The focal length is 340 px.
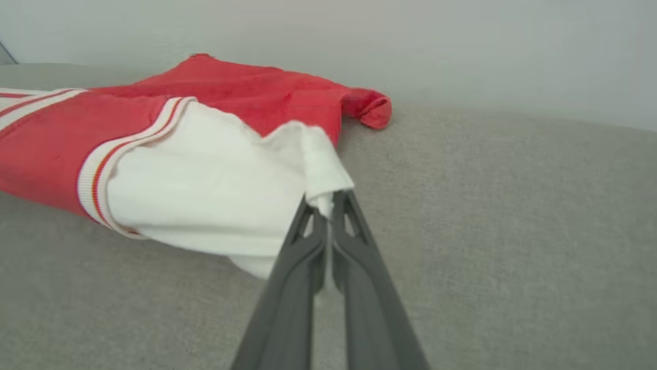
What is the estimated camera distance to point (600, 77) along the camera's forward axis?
16.74 inches

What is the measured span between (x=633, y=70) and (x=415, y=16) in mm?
287

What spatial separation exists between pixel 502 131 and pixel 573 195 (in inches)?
3.49

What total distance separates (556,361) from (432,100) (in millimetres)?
415

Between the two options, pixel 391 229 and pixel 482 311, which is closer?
pixel 482 311

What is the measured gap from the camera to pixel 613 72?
415mm

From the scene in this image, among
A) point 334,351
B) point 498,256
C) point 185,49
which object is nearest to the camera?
point 334,351

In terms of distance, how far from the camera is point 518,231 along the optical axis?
0.236m

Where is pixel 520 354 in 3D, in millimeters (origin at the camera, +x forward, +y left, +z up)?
(186, -108, -95)

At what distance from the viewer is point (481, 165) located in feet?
0.929

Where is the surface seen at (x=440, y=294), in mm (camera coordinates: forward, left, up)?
(209, -70, -68)

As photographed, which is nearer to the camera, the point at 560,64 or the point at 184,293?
the point at 184,293

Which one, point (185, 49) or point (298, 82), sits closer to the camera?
point (298, 82)

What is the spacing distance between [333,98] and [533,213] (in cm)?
19.4

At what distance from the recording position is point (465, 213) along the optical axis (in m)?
0.249

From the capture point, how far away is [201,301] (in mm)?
214

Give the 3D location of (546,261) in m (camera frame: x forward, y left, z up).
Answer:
(0.220, -0.145, -0.051)

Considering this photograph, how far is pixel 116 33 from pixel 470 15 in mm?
644

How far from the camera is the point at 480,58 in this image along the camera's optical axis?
45.6 cm

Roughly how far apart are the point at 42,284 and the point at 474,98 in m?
0.547

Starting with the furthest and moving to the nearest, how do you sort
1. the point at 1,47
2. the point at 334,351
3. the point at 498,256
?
the point at 1,47 > the point at 498,256 > the point at 334,351

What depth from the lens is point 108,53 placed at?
0.675 m

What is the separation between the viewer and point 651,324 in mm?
191
